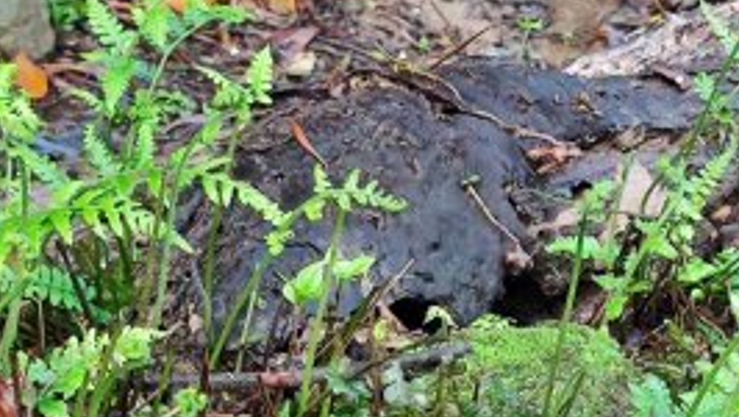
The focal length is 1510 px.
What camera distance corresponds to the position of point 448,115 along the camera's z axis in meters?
3.67

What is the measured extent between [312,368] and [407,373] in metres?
0.28

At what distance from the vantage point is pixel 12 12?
16.5ft

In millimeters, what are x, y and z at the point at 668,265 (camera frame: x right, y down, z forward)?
(657, 126, 3289)

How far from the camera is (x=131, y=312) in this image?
108 inches

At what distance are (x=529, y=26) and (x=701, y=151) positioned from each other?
2.18 metres

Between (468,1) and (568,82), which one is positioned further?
(468,1)

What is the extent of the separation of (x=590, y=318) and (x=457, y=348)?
0.72 metres

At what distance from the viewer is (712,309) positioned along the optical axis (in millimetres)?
3357

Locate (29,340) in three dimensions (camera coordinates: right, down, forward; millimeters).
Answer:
(-613, 237, 2769)

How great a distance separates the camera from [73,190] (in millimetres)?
2105

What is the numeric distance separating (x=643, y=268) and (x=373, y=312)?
0.64 metres

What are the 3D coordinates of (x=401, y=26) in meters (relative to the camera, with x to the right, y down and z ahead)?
(0.13, -0.72, 5.97)

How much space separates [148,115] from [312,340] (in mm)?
521

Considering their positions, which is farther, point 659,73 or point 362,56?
point 362,56

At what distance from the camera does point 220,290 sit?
2.99 metres

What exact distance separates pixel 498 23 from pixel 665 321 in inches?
118

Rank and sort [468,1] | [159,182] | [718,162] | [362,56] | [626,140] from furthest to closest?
[468,1]
[362,56]
[626,140]
[718,162]
[159,182]

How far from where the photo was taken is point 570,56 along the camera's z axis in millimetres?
5872

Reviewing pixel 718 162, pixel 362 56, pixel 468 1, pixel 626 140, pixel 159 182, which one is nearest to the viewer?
pixel 159 182

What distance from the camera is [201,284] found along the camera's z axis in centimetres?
273

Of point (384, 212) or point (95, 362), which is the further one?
point (384, 212)

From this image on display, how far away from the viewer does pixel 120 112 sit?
2889 mm
